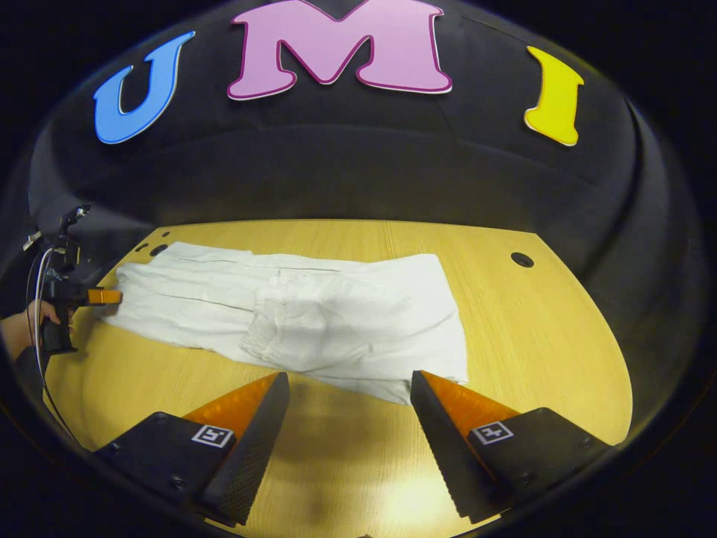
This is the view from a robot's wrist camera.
How far from the camera would you say point (167, 160) is?

~0.357 m

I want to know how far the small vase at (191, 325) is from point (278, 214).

There isn't a small vase in this view.

How far is the trousers at (308, 317) from me, looking through this camera?

~0.262 m

How far from point (524, 140) is point (508, 329)?

~0.411 m

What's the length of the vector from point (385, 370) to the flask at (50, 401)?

I'd need a view that shows the flask, and this one doesn't.

